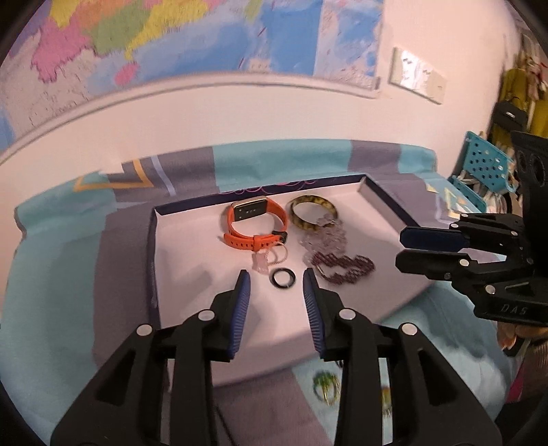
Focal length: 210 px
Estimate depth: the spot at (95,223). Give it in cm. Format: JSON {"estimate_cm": 21.4}
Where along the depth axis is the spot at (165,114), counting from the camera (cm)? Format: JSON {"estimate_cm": 23.6}
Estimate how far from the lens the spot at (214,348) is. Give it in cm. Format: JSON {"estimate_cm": 6.4}
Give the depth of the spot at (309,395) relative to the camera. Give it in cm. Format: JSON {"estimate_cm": 11.6}
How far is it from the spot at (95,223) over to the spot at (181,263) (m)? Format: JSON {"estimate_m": 0.167}
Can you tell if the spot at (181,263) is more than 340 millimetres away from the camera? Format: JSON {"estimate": false}
